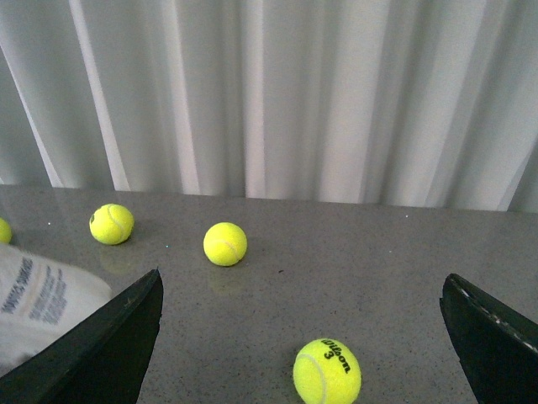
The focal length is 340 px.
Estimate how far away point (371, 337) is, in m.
0.419
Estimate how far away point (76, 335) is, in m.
0.071
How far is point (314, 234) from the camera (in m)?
0.615
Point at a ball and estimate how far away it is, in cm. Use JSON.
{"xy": [325, 368], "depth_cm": 32.1}
